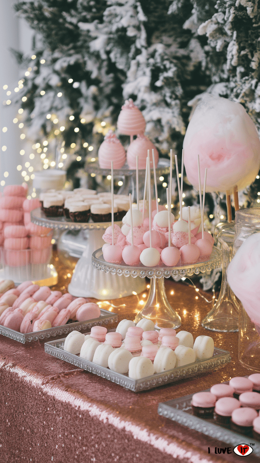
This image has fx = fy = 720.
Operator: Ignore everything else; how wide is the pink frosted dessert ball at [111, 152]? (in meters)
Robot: Approximately 0.07m
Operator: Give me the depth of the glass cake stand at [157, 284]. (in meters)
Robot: Approximately 1.52m
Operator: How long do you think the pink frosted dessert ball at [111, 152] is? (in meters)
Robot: Approximately 0.10m
